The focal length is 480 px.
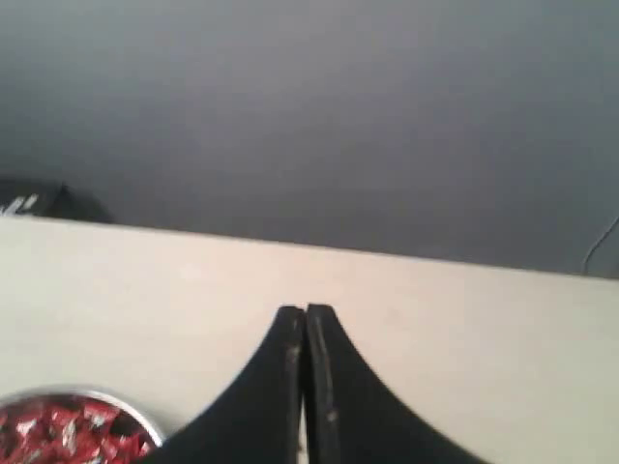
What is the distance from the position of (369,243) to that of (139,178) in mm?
461

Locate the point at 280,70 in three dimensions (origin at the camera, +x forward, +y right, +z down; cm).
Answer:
(71.1, -4.0, -21.1)

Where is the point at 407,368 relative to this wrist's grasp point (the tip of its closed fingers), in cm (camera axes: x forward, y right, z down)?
(36.2, 10.1, 12.6)

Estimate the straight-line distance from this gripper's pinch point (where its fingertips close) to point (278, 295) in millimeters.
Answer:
444

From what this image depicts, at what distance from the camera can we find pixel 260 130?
0.789m

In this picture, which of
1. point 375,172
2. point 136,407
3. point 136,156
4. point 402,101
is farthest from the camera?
point 136,156

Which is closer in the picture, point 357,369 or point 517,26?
point 357,369

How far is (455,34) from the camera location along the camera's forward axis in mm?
643

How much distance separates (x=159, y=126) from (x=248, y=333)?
459 mm

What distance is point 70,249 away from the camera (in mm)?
622

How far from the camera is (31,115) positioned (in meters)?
0.868

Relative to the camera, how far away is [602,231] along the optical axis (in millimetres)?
817

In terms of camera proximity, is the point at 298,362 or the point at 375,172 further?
the point at 375,172

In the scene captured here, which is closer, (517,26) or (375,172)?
(517,26)

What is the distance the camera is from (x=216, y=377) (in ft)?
1.553

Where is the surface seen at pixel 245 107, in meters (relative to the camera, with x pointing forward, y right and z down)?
(0.765, -0.101, -0.167)

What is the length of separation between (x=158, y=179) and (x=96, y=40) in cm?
26.8

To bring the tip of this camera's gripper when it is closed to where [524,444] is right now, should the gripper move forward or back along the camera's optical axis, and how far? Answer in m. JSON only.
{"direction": "forward", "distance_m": 0.302}

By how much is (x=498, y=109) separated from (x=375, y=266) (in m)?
0.310

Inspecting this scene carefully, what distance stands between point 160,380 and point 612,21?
680 mm

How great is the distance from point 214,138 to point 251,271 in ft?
1.039

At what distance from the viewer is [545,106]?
0.690 metres

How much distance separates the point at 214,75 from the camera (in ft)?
2.420

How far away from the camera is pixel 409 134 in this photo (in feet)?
2.457

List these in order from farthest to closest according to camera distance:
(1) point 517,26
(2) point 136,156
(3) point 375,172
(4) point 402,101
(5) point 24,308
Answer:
(2) point 136,156 → (3) point 375,172 → (4) point 402,101 → (1) point 517,26 → (5) point 24,308

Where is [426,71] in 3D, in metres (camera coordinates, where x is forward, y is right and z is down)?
(0.681, 0.168, -0.200)

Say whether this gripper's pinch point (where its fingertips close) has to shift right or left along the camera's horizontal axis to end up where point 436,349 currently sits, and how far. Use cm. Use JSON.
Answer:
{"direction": "right", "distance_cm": 13.5}
